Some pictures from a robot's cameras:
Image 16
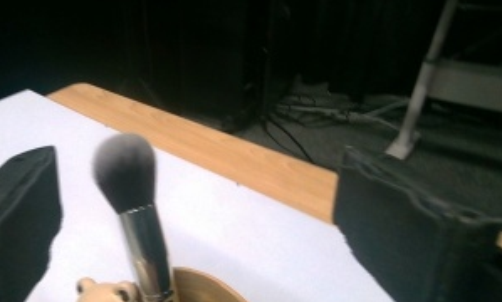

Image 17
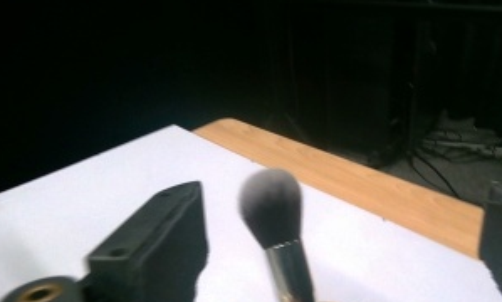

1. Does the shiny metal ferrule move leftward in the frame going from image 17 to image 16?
Yes
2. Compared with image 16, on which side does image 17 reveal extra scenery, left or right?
Left
